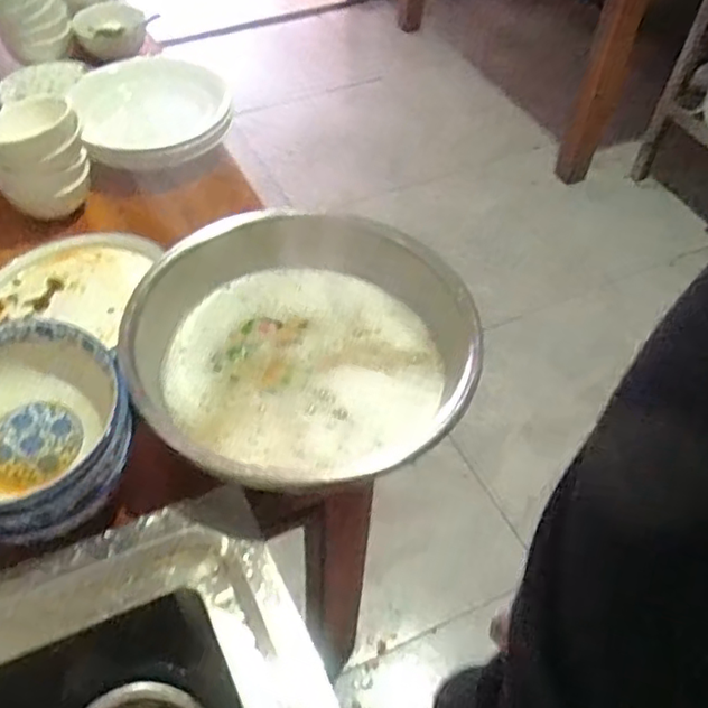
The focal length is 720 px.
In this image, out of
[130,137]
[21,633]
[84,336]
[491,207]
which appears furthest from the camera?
[491,207]

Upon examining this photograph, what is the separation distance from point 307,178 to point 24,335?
1.580 m

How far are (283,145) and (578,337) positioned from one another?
1021 mm

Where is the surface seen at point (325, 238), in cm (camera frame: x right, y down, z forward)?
(-3.5, -13.4, 82.6)

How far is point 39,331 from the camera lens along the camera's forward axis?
67.3 cm

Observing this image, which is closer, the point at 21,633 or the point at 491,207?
the point at 21,633

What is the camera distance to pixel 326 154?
2193 mm

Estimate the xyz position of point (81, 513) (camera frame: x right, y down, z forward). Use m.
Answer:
(-0.241, 0.141, 0.616)

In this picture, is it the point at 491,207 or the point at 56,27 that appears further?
the point at 491,207

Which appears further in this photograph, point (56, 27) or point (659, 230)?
point (659, 230)

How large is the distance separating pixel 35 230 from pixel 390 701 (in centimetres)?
99.9

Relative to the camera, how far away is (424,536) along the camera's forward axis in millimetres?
1426

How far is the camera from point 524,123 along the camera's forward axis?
93.92 inches

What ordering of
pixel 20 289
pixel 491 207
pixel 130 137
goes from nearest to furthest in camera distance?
1. pixel 20 289
2. pixel 130 137
3. pixel 491 207

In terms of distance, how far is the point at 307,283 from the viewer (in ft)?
2.788

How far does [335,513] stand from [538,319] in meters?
1.168

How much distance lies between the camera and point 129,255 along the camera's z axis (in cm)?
87.6

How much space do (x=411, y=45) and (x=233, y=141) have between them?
2.989 feet

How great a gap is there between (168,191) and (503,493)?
3.153 ft

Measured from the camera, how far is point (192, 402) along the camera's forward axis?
2.430ft

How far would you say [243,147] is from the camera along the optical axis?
209.2cm

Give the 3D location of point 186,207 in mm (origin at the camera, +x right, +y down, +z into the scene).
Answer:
(-243, -211, 1014)

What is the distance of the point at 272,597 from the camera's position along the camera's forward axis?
24.32 inches
